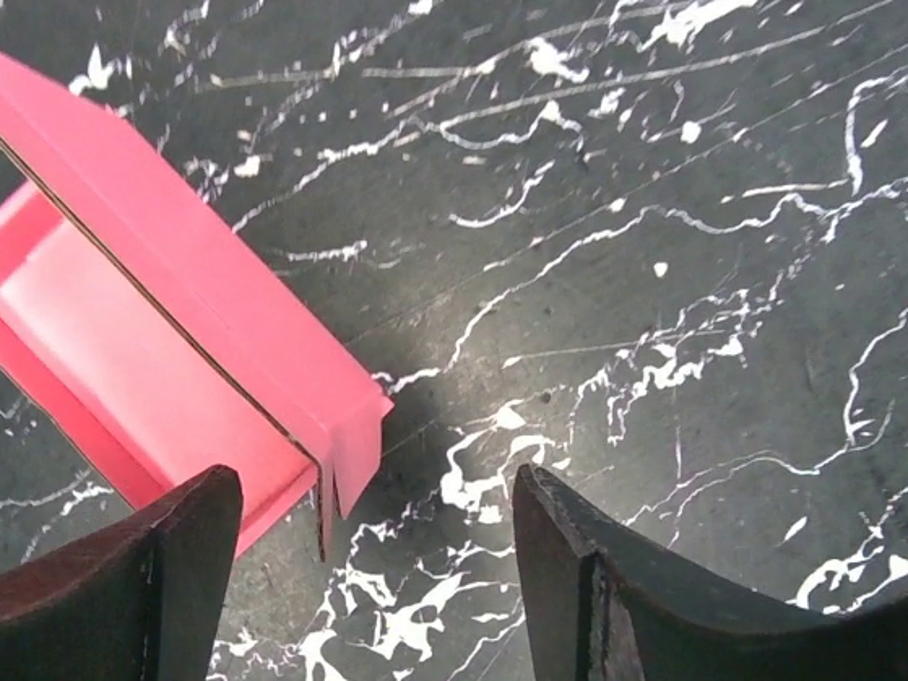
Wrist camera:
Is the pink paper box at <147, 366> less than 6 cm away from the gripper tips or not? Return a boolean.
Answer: false
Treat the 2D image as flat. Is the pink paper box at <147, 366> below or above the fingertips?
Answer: above
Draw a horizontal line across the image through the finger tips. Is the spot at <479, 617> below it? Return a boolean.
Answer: true
